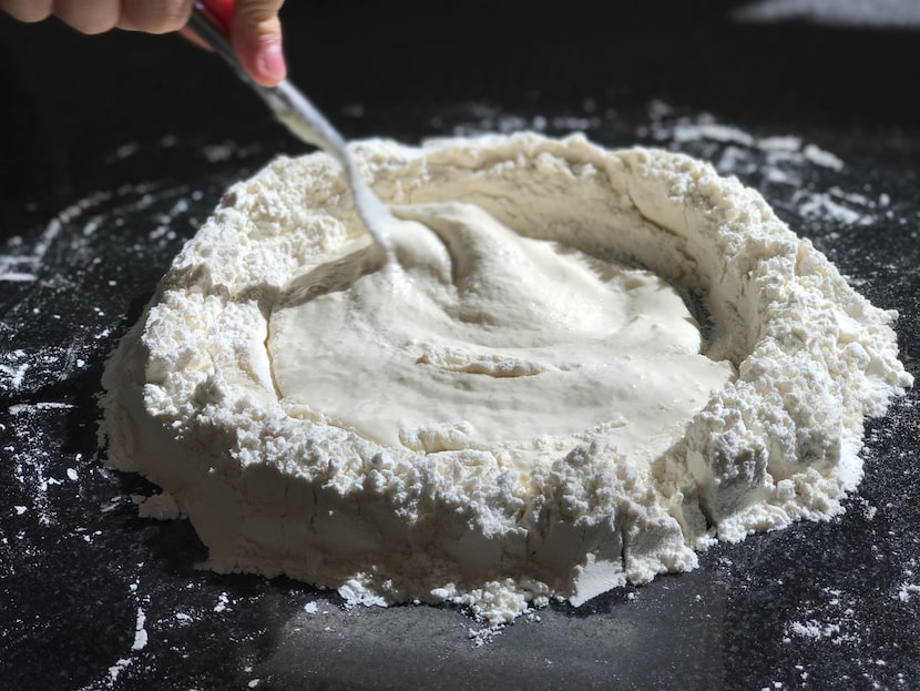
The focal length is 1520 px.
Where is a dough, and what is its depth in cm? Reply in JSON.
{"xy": [496, 373], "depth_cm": 52.5}
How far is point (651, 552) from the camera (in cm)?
47.3
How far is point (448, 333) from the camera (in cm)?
55.3
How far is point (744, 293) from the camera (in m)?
0.556
